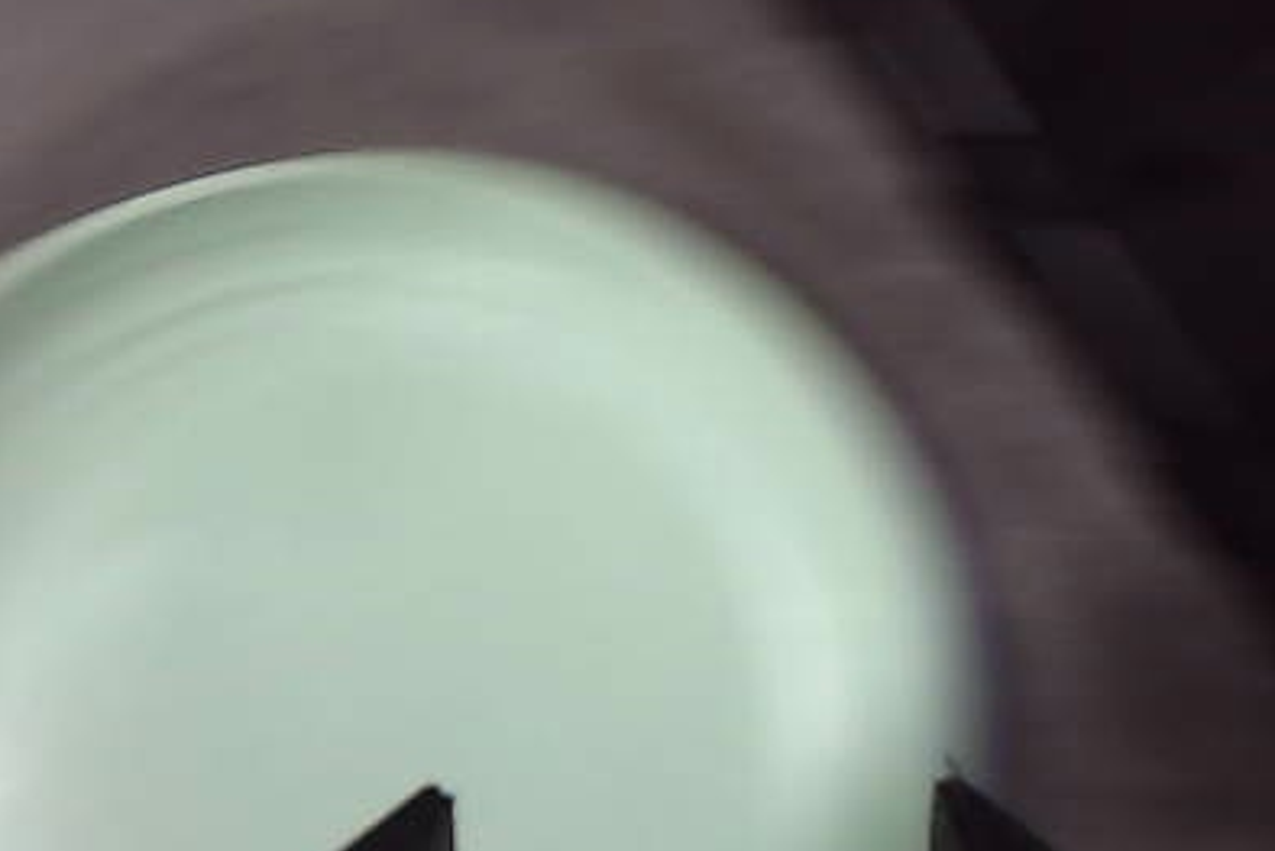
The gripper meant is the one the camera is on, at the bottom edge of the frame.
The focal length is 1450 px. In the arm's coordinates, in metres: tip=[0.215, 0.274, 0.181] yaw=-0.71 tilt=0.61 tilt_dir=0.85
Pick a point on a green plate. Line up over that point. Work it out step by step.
Green plate: at (309, 490)
Where the gripper would land: (676, 835)
Gap right in the picture ≈ -0.070 m
Gap up in the picture ≈ 0.061 m
Picture right, in the arm's axes = (cos(yaw), sin(yaw)) = (cos(-0.71), sin(-0.71)) = (0.758, -0.652)
Picture up, in the arm's axes = (-sin(yaw), cos(yaw)) = (0.652, 0.758)
Move = gap right × picture right + gap up × picture up = -0.070 × (0.758, -0.652) + 0.061 × (0.652, 0.758) = (-0.013, 0.092) m
Target = tip + move = (0.215, 0.274) + (-0.013, 0.092) = (0.202, 0.366) m
Length of the move = √((-0.013)² + 0.092²) = 0.093 m
Lined up before the move (within 0.02 m)? 0.093 ≥ 0.02, so no
